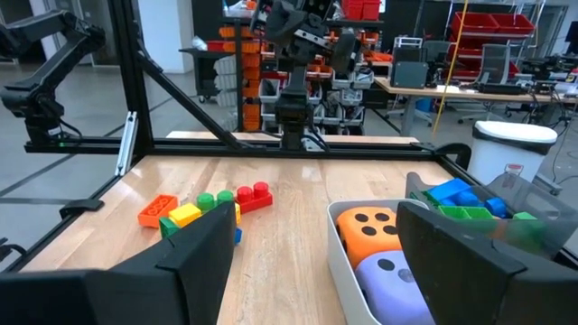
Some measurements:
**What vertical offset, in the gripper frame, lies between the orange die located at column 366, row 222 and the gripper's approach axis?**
Down by 0.130 m.

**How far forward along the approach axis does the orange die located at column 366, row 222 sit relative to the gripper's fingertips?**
0.203 m.

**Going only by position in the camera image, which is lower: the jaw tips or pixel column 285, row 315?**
Pixel column 285, row 315.

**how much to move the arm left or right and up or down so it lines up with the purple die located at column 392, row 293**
Right by 0.077 m; down by 0.137 m.

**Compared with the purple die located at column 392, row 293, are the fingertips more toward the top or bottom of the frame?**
Top.

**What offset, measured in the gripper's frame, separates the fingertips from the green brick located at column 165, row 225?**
Left by 0.179 m; down by 0.158 m; forward by 0.240 m.

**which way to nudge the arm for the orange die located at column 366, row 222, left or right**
Right.

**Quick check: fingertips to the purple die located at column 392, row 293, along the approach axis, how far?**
0.100 m.

